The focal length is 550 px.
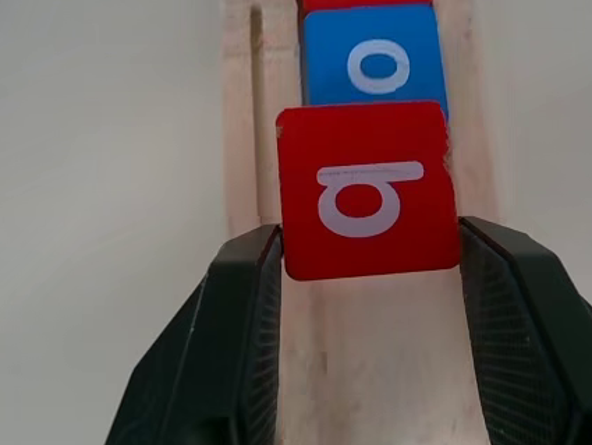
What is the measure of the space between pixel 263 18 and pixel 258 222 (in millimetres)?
50

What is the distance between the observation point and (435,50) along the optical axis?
11.9 centimetres

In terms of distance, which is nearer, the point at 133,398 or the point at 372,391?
the point at 133,398

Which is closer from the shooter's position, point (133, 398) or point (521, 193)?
point (133, 398)

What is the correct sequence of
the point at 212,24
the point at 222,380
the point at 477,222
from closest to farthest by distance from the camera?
the point at 222,380 < the point at 477,222 < the point at 212,24

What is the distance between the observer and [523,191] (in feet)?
0.398

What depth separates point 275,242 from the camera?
0.310ft

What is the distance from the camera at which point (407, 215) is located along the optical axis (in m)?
0.099

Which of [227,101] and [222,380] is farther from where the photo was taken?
[227,101]

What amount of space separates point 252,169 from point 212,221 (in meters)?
0.015

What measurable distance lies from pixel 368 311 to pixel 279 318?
0.027 metres

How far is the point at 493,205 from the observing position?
0.121m

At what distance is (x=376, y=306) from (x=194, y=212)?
4.6 centimetres

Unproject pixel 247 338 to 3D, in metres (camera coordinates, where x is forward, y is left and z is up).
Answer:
(0.067, 0.006, -0.014)

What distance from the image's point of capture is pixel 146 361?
0.069 m

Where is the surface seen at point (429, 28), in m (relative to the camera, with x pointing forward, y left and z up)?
(0.119, -0.030, 0.044)

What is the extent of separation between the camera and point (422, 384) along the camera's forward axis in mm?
110

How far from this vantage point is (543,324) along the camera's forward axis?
0.064 meters

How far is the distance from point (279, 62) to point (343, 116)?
3.5cm

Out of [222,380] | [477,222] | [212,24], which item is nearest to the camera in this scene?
[222,380]

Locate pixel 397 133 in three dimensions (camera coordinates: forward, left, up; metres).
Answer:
(0.101, -0.019, 0.017)

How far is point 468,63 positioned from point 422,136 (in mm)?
38

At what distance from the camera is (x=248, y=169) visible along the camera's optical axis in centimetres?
12.5
